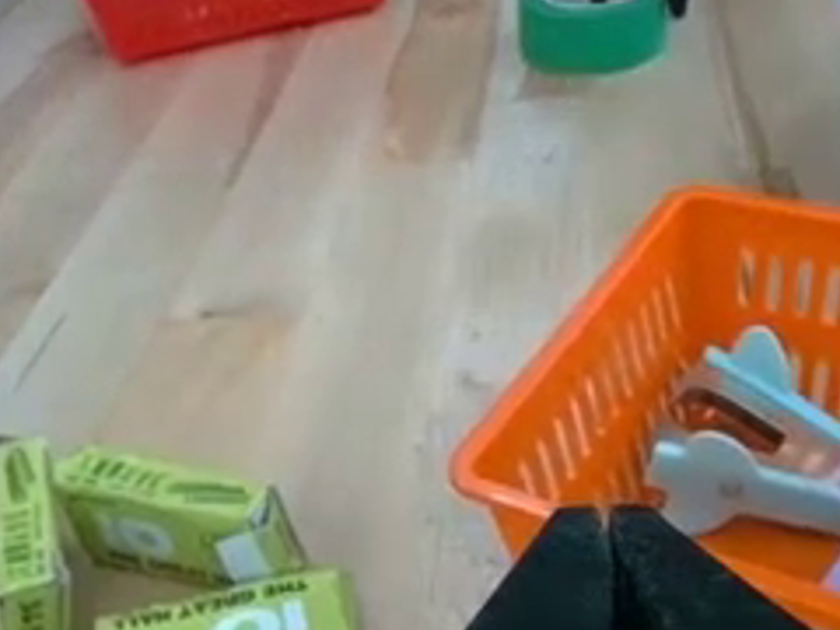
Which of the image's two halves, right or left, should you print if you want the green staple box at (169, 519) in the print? left
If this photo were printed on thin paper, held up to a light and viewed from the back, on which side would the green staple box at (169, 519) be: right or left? right
